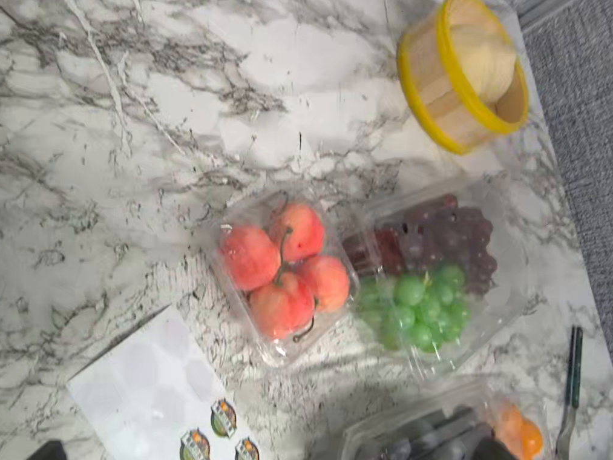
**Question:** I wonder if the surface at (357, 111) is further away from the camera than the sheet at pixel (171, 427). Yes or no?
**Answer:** yes

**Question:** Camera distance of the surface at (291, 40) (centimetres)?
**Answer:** about 37.8 centimetres

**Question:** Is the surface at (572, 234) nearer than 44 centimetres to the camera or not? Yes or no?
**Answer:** no

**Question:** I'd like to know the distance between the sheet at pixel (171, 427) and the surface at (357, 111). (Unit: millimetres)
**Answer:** about 315 millimetres

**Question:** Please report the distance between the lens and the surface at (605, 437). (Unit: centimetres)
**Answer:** about 56.9 centimetres

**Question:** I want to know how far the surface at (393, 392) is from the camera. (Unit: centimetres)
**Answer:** about 35.1 centimetres

